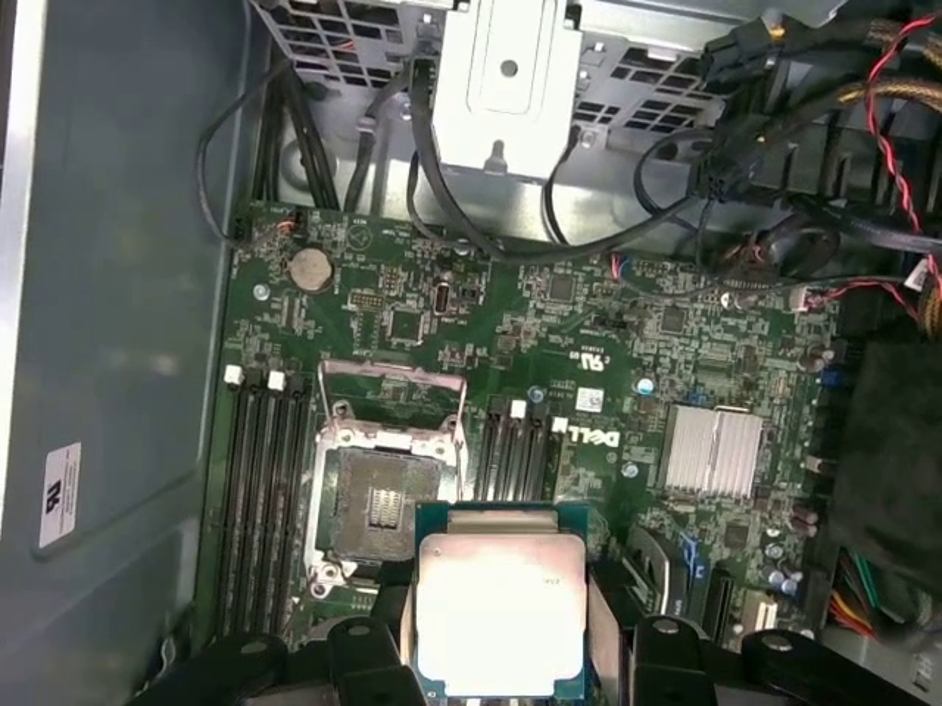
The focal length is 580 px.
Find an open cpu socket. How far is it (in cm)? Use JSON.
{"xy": [380, 505], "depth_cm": 29.6}
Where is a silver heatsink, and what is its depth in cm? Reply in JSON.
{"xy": [714, 449], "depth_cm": 29.1}
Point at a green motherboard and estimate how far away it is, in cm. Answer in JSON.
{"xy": [589, 339], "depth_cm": 29.6}
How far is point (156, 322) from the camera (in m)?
0.227
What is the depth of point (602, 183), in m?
0.304
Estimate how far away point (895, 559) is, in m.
0.239
